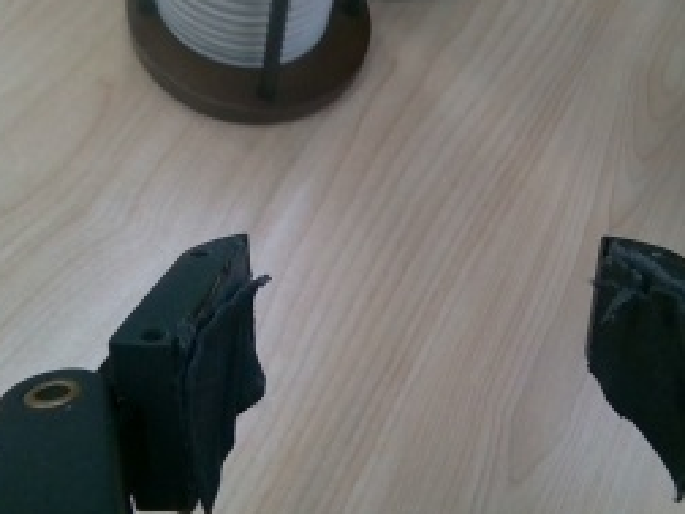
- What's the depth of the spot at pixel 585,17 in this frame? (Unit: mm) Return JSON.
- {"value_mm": 323}
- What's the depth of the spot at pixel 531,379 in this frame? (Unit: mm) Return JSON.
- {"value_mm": 235}
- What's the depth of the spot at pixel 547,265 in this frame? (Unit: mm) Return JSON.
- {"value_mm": 257}
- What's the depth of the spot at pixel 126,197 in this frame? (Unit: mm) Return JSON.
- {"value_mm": 234}
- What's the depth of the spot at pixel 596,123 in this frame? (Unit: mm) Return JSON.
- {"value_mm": 294}
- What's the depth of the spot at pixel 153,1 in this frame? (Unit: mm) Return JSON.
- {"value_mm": 249}
